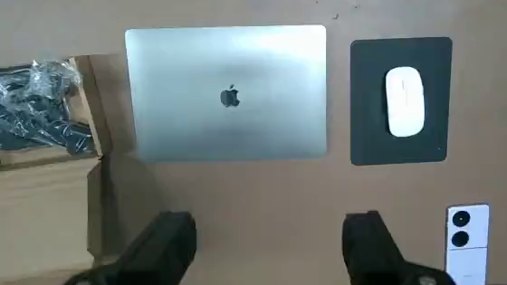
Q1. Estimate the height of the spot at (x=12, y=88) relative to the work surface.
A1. 1.7 inches.

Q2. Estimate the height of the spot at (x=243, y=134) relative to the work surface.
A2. 0.0 inches.

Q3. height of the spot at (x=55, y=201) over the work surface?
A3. 2.4 inches.

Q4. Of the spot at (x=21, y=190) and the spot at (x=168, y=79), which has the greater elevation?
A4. The spot at (x=21, y=190).

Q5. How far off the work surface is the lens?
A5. 21.8 inches.

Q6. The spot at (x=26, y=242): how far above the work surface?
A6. 2.9 inches.

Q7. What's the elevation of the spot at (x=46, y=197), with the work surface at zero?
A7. 2.2 inches.

